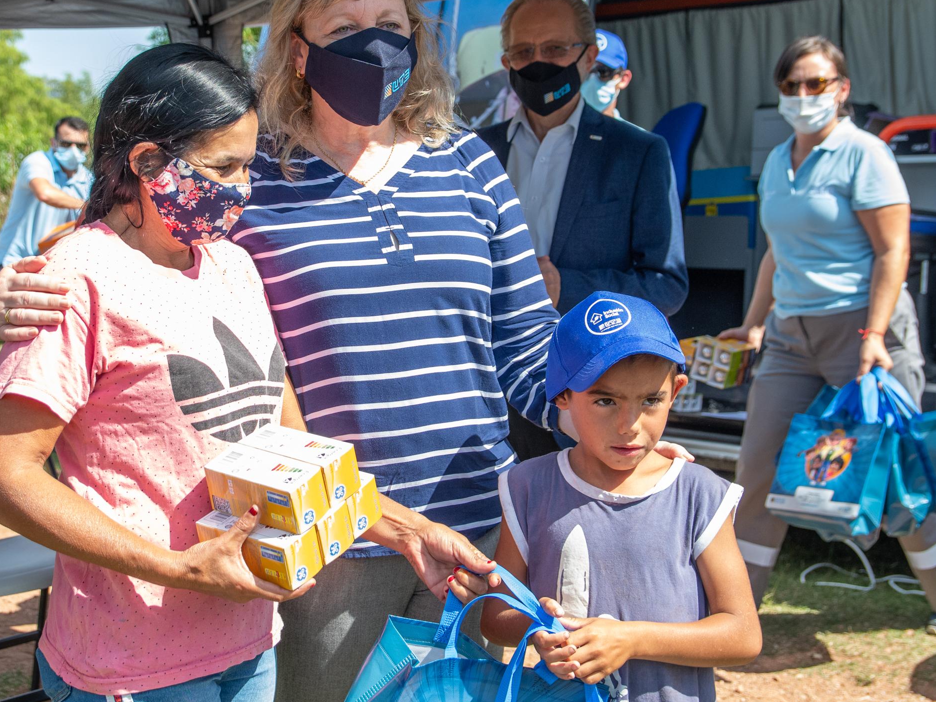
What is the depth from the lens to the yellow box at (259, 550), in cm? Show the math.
Opposite edges: (199, 538), (323, 561)
Physical size parallel to the image plane: about 18.1 cm
Size in pixels = sqrt((323 - 199)^2 + (561 - 538)^2) = 126 px
Focal length: about 1010 px
Depth = focal length * physical size / size in pixels = 1010 * 18.1 / 126 = 145.1 cm
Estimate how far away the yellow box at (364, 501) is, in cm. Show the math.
Opposite edges: (359, 471), (370, 527)
Physical size parallel to the image plane: about 9.3 cm
Size in pixels = sqrt((370 - 359)^2 + (527 - 471)^2) = 57 px
Depth = focal length * physical size / size in pixels = 1010 * 9.3 / 57 = 164.8 cm
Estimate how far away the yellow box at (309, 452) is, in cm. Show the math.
Opposite edges: (264, 425), (358, 489)
Physical size parallel to the image plane: about 17.4 cm
Size in pixels = sqrt((358 - 264)^2 + (489 - 425)^2) = 114 px
Depth = focal length * physical size / size in pixels = 1010 * 17.4 / 114 = 154.2 cm
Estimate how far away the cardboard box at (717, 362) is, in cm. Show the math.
Opposite edges: (680, 346), (752, 346)
Physical size parallel to the image plane: about 35.7 cm
Size in pixels = 752 - 680 = 72 px
Depth = focal length * physical size / size in pixels = 1010 * 35.7 / 72 = 500.8 cm
